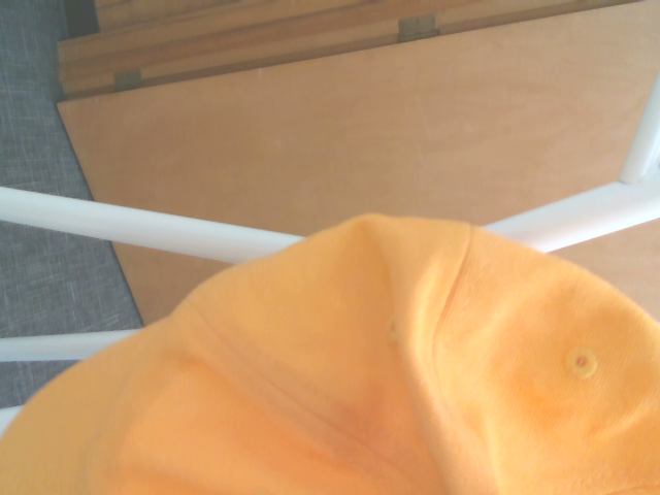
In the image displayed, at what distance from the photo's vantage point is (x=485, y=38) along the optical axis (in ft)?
4.600

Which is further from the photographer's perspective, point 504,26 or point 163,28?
point 163,28

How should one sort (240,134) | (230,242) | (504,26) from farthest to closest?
1. (240,134)
2. (504,26)
3. (230,242)

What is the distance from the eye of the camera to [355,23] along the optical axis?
148.8 centimetres

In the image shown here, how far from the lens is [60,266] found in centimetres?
171.9

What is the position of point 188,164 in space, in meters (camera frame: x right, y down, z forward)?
(-0.382, -0.208, 1.673)

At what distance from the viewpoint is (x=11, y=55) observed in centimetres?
159.3

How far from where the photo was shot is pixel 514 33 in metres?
1.385

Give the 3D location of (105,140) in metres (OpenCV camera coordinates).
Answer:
(-0.618, -0.278, 1.724)

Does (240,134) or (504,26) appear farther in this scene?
(240,134)

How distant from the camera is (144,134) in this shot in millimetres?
1680

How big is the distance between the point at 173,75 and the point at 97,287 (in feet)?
2.200

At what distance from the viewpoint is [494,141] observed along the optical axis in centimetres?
147.2

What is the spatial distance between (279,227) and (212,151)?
0.870 feet

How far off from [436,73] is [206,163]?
635 mm

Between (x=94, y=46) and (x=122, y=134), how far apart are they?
0.802 feet

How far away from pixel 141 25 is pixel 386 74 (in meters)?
0.667

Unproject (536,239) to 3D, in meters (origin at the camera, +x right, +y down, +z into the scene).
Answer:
(0.081, -0.001, 0.248)

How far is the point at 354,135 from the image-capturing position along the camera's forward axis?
5.043 feet

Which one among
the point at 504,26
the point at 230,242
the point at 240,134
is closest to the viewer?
the point at 230,242

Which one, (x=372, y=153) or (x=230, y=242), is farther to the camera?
(x=372, y=153)

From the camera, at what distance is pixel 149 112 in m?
1.654

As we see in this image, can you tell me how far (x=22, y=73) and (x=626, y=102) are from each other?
1464mm
